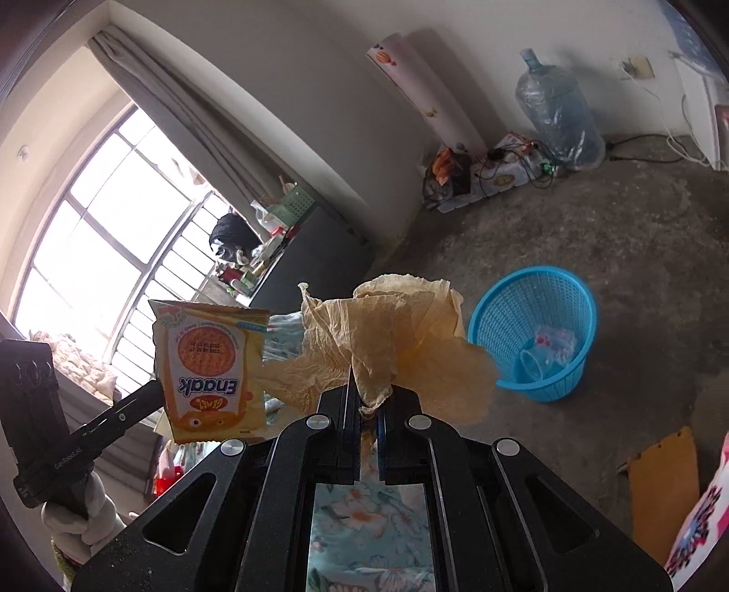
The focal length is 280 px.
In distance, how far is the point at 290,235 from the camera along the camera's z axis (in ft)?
3.91

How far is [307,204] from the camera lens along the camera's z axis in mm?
1249

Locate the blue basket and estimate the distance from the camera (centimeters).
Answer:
(538, 328), 57.5 centimeters

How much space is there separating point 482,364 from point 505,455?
6.3 centimetres

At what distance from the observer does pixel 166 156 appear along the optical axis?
1.59m

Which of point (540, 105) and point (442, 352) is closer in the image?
point (442, 352)

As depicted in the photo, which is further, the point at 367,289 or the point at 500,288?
the point at 500,288

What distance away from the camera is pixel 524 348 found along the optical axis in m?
0.59

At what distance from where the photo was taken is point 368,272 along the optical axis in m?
1.39

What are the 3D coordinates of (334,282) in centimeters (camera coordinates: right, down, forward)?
(-17.5, -6.4, 130.4)

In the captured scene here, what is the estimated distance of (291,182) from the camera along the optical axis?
1332mm

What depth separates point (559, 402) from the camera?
0.48 meters

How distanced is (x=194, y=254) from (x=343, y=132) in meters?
1.67

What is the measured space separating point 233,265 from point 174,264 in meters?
1.02

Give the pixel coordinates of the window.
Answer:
(91,254)

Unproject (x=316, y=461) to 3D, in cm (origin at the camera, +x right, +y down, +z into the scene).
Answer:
(-1.5, 4.6, 6.7)

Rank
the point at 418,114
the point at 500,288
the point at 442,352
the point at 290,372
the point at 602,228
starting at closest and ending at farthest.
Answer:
the point at 442,352, the point at 290,372, the point at 500,288, the point at 602,228, the point at 418,114

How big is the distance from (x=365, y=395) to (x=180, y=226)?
2479 mm

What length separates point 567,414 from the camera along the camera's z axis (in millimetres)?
452
